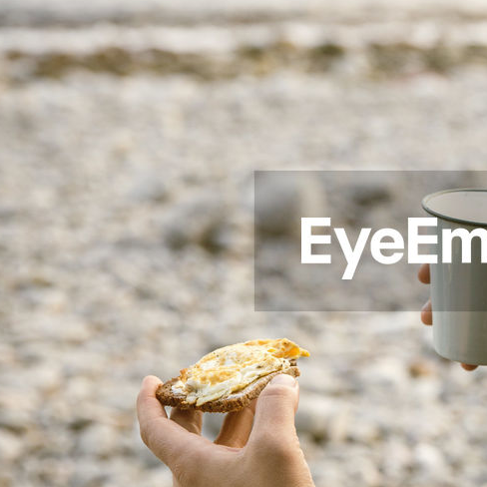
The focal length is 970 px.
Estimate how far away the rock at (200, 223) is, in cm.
483.2
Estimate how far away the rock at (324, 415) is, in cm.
346.5
